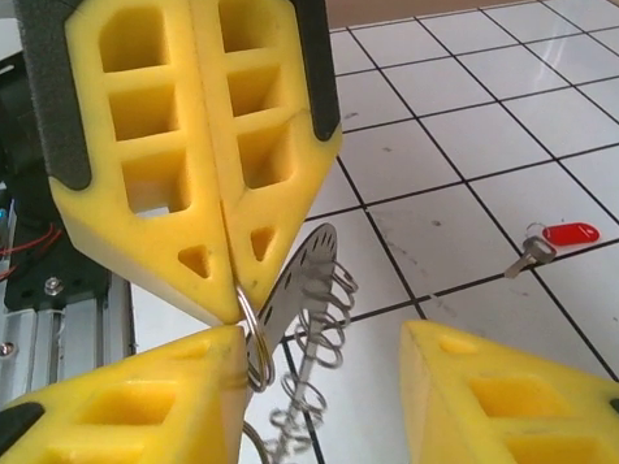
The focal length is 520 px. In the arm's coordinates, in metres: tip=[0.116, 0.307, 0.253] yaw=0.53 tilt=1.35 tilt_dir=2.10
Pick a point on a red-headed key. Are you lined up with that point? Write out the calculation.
Red-headed key: pixel (568, 232)
Going straight down, the gripper lands: below the picture
Offset right in the picture ≈ 0.214 m
Offset up in the picture ≈ 0.239 m
Picture right, in the arm's axes = (cos(yaw), sin(yaw)) = (cos(0.53), sin(0.53)) = (0.863, 0.506)
Picture up, in the arm's axes = (-sin(yaw), cos(yaw)) = (-0.506, 0.863)
Move = offset right × picture right + offset up × picture up = 0.214 × (0.863, 0.506) + 0.239 × (-0.506, 0.863) = (0.064, 0.315) m
Target = tip + move = (0.116, 0.307) + (0.064, 0.315) = (0.180, 0.622) m
Distance to move = √(0.064² + 0.315²) = 0.321 m
Lined up (within 0.02 m)? 0.321 ≥ 0.02, so no
